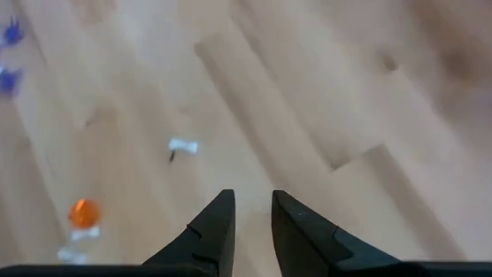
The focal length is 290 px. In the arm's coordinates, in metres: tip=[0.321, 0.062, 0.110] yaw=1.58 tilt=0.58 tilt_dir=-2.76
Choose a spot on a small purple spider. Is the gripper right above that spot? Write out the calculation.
Small purple spider: pixel (14, 34)
Where the gripper would land: (280, 208)
Offset right in the picture ≈ -0.262 m
Offset up in the picture ≈ 0.174 m
Picture right, in the arm's axes = (cos(yaw), sin(yaw)) = (cos(1.58), sin(1.58)) = (-0.009, 1.000)
Picture up, in the arm's axes = (-sin(yaw), cos(yaw)) = (-1.000, -0.009)
Move = offset right × picture right + offset up × picture up = -0.262 × (-0.009, 1.000) + 0.174 × (-1.000, -0.009) = (-0.172, -0.264) m
Goal = tip + move = (0.321, 0.062) + (-0.172, -0.264) = (0.149, -0.202) m
Length of the move = √((-0.172)² + (-0.264)²) = 0.315 m
Lined up (within 0.02 m)? 0.315 ≥ 0.02, so no
